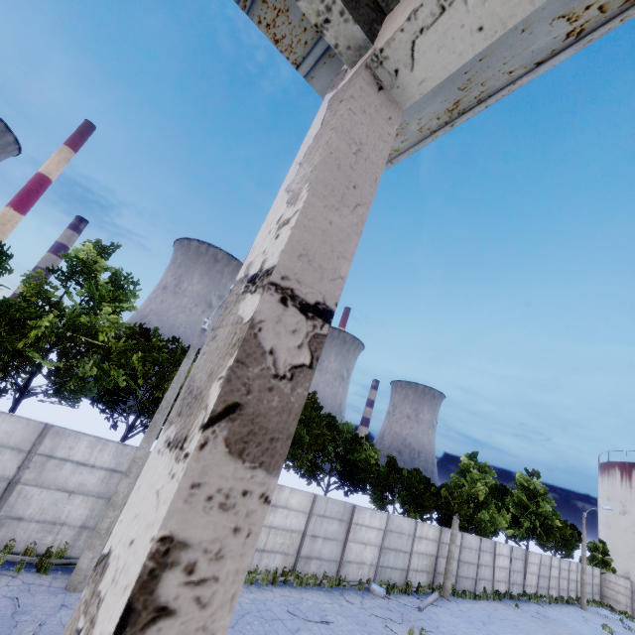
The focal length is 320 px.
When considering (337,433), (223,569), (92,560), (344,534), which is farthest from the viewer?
(337,433)

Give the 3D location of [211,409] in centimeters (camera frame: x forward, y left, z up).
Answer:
(92, 31, -27)

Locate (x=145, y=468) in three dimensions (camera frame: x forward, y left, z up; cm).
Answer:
(111, 60, -53)

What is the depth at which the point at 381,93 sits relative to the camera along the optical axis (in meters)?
1.57

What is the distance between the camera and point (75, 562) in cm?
1043

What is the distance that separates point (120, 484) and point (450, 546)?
21.5 metres

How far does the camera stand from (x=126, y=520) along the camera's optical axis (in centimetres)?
101

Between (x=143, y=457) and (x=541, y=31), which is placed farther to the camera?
(x=143, y=457)

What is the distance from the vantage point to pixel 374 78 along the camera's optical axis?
5.10 ft

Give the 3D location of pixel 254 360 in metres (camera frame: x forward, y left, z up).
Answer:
(1.01, 0.20, -0.14)

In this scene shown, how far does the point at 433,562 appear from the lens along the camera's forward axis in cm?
2161

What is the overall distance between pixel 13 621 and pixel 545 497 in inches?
1823

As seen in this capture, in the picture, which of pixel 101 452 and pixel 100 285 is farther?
pixel 100 285

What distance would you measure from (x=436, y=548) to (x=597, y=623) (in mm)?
21361

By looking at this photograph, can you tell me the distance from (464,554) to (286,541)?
16.7 metres

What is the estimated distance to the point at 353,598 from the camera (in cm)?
1547

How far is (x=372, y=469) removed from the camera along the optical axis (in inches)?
952

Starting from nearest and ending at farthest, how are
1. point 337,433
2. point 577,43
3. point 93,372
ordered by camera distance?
point 577,43
point 93,372
point 337,433

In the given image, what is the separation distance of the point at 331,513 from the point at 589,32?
19.6 m

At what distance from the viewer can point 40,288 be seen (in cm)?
1376

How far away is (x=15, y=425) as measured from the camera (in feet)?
33.4

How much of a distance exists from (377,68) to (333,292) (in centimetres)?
117

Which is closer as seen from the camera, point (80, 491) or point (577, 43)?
point (577, 43)
